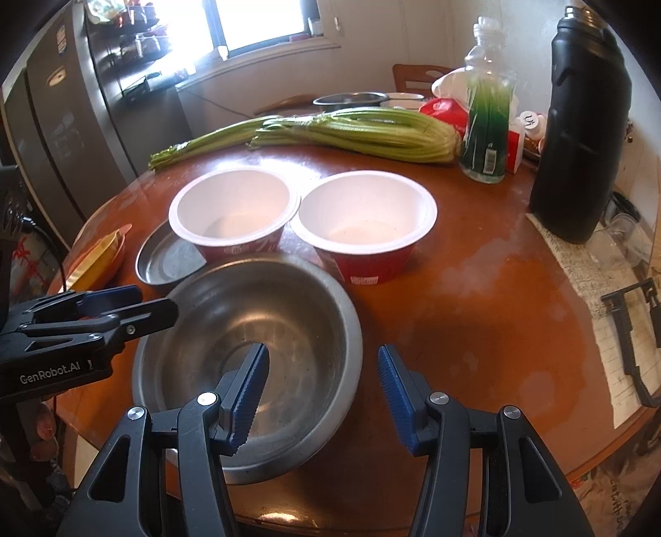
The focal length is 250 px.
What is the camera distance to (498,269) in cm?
18.6

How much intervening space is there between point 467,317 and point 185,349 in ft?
0.677

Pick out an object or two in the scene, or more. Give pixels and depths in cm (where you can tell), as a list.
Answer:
- flat steel plate (165, 260): 25.7 cm
- steel bowl (248, 326): 17.8 cm
- black clamp (625, 332)
- green-filled glass bottle (488, 124)
- round wooden table (475, 298): 17.3 cm
- black thermos (578, 124)

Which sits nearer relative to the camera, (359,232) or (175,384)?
(175,384)

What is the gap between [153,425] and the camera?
61 millimetres

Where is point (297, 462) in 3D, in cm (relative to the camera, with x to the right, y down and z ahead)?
(-1.2, 7.5, 8.6)

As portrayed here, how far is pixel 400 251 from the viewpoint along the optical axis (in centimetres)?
16.0

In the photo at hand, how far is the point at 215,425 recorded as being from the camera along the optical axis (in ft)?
0.218

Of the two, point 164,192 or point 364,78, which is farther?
point 364,78

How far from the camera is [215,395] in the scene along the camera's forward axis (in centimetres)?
7.6

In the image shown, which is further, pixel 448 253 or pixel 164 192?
pixel 164 192

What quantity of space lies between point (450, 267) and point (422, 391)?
14.5cm

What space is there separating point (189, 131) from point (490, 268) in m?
1.592

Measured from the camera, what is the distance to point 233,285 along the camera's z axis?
0.570ft

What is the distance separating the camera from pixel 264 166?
15.24 inches

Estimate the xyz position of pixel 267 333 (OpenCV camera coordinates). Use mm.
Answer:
(-41, 36, 175)

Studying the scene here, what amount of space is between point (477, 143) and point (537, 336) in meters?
0.241

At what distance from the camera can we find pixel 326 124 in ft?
1.165
